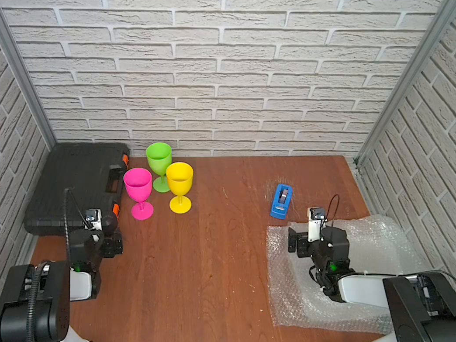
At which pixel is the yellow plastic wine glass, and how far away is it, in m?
(180, 174), 1.001 m
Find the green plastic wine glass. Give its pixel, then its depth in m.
(159, 154), 1.049 m
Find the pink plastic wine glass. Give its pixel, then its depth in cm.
(139, 184), 94.1 cm
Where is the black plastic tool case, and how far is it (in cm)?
(66, 162), 111.5 cm
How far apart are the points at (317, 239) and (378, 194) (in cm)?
48.8
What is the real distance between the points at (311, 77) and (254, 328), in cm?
77.7
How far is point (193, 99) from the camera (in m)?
1.071
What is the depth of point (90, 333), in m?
0.834
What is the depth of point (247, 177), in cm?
117.3
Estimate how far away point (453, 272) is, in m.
0.826
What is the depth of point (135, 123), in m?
1.147
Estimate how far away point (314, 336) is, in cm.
83.0
